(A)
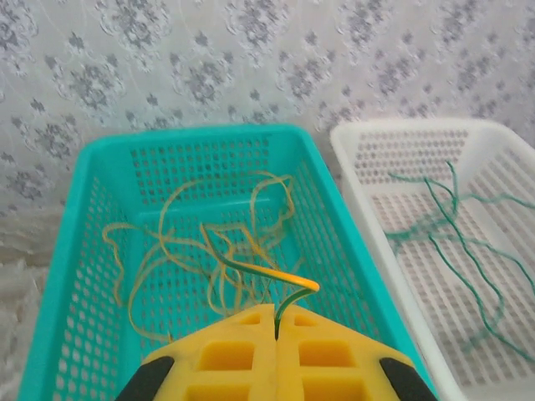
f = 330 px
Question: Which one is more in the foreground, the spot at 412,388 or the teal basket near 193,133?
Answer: spot at 412,388

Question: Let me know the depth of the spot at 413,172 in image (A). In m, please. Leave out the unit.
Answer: 0.49

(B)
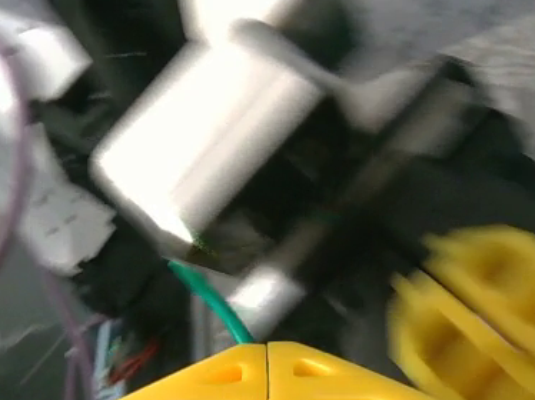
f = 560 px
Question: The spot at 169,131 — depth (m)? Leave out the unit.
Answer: 0.10

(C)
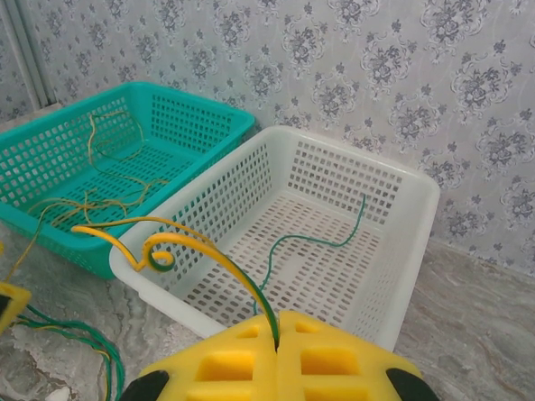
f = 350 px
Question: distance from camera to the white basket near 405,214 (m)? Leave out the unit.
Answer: 0.49

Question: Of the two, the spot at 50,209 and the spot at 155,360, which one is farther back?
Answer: spot at 50,209

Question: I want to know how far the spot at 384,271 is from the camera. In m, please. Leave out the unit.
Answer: 0.42

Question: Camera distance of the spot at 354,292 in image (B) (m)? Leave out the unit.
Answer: 0.14

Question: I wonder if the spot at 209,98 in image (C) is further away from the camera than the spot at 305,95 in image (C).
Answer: yes

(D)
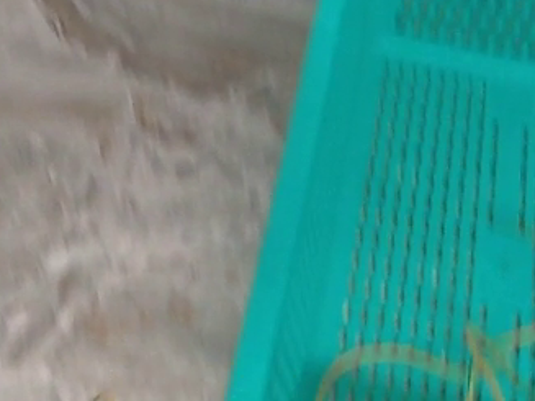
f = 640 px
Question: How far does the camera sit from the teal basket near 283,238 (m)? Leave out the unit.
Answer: 0.25

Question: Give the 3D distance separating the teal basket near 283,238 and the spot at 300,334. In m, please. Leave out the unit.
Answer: 0.07

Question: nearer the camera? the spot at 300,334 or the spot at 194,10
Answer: spot at 300,334

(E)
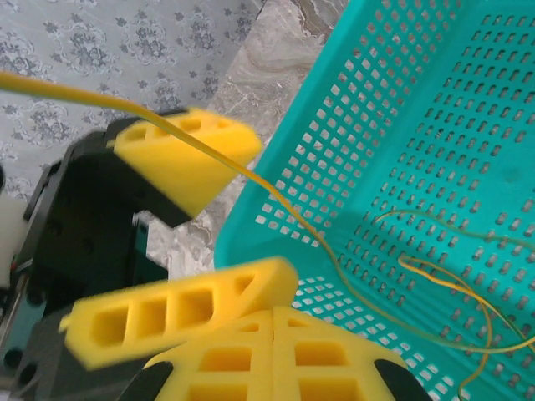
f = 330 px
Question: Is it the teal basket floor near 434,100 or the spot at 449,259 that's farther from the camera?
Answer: teal basket floor near 434,100

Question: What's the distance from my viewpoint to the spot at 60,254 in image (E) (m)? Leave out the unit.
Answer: 0.12

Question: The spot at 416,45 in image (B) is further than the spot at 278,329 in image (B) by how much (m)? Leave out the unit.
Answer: 0.61

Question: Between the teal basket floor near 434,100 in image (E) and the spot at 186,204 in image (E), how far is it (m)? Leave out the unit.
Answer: 0.24

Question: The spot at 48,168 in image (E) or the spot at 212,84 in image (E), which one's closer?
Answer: spot at 48,168 in image (E)

